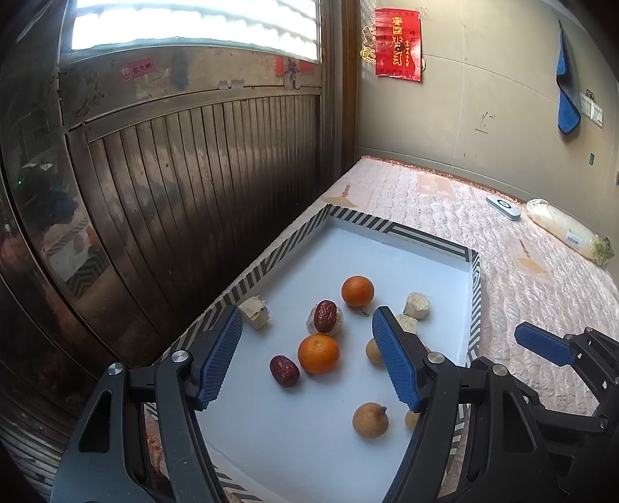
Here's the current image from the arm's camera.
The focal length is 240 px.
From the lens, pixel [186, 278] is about 0.336 meters away.
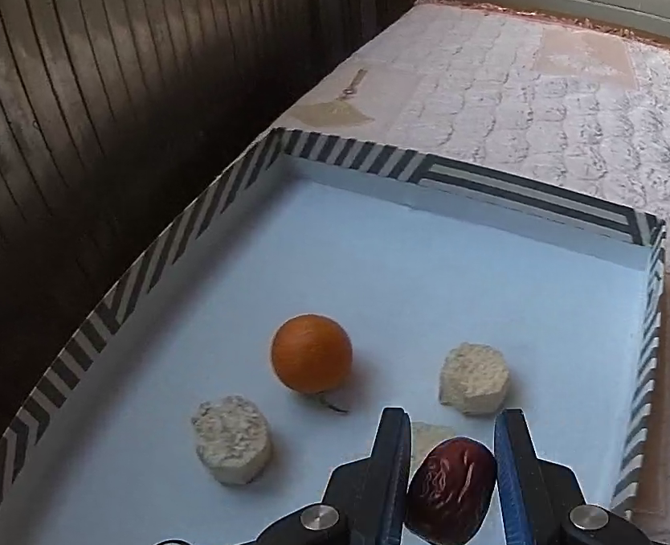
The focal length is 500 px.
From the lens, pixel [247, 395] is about 0.208 meters away.
